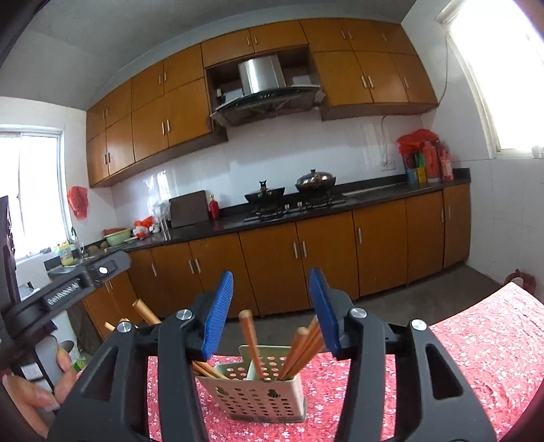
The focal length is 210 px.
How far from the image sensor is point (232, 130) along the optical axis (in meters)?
1.788

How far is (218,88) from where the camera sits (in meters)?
1.639

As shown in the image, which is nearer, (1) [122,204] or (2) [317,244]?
(2) [317,244]

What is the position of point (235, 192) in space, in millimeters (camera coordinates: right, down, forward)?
(-331, -257, 1870)

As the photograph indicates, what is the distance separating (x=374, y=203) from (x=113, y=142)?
91.61 inches

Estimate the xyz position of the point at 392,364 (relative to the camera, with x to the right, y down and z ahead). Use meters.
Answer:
(0.220, 0.263, 0.268)

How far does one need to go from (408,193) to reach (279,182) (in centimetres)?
107.6

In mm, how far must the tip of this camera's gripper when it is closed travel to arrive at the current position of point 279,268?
1273

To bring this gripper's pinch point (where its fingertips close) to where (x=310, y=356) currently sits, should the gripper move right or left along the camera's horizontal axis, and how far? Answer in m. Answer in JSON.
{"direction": "right", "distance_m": 0.030}

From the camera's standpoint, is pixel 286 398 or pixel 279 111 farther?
pixel 279 111

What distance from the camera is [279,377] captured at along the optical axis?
182mm

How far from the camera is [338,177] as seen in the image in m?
1.769

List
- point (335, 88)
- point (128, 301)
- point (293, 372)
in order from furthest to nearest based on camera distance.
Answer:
point (128, 301) > point (335, 88) > point (293, 372)

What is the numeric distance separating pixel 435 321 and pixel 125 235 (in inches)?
108.51

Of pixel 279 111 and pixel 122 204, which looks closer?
pixel 279 111

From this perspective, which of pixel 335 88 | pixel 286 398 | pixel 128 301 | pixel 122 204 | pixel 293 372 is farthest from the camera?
pixel 122 204

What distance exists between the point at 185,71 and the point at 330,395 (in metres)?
2.108

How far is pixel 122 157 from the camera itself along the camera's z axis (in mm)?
1543

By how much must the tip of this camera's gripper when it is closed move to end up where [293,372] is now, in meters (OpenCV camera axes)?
(0.020, 0.114, 0.039)

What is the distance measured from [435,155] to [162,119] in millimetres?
2314

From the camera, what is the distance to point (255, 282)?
1404 millimetres

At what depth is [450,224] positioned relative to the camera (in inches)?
46.94

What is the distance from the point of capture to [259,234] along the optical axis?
1.337 meters

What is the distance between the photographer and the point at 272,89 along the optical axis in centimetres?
126.0

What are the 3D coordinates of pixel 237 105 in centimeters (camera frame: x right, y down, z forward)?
(-24.9, -82.8, 133.6)

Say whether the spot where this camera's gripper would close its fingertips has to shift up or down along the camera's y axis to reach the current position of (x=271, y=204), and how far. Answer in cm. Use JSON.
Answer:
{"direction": "up", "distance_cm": 16.0}

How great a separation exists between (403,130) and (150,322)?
2.261 m
